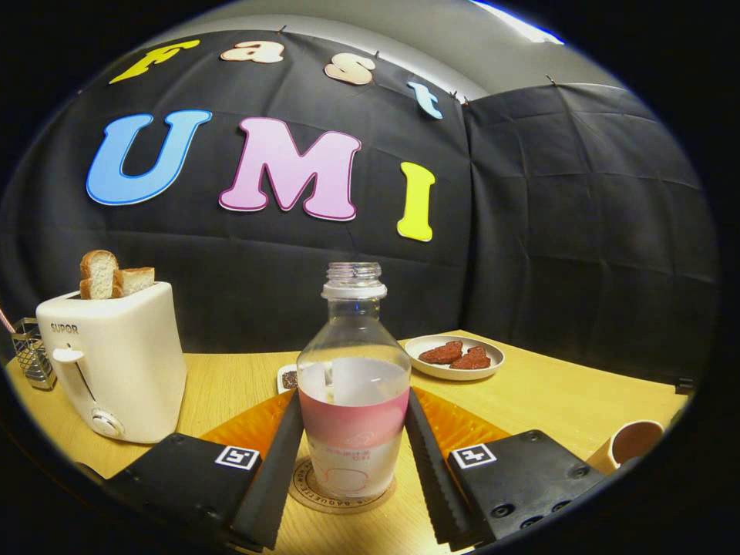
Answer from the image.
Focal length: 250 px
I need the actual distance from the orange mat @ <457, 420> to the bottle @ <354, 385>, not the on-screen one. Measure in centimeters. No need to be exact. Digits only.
5
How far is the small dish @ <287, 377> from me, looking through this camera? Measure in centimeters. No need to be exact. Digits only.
31
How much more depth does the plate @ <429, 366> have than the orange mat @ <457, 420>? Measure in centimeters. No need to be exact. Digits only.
27
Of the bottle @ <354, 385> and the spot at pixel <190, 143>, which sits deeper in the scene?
spot at pixel <190, 143>
